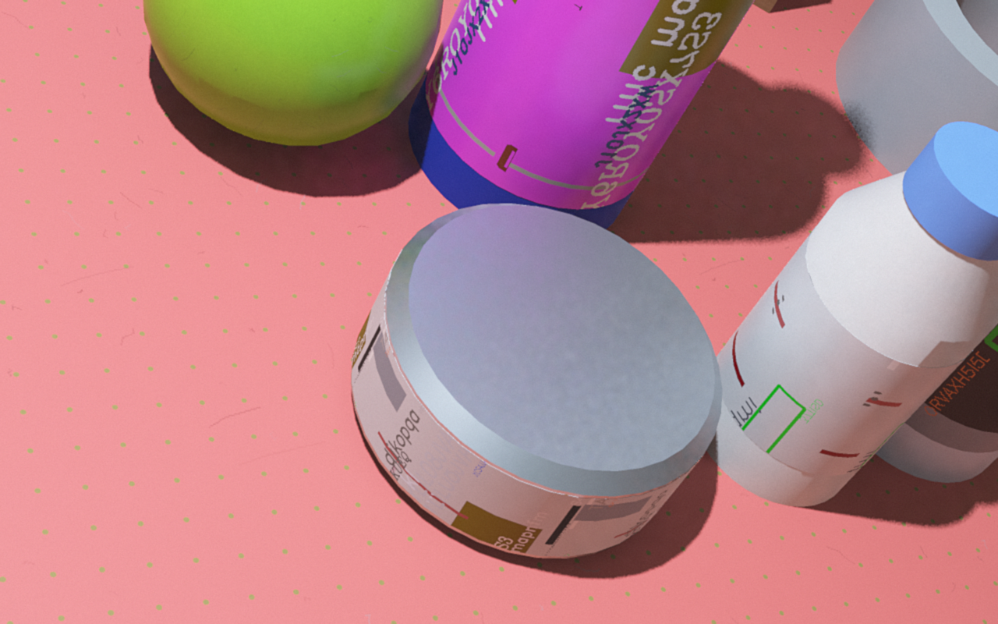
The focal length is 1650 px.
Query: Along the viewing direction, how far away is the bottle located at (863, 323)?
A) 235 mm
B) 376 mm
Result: B
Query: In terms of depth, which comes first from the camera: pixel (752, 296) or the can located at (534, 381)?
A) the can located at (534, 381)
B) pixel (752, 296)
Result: A
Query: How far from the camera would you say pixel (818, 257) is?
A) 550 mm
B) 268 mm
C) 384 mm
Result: C
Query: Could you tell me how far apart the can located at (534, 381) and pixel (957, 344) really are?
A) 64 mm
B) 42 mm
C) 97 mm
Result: C
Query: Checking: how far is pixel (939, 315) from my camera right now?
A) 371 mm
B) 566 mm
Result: A
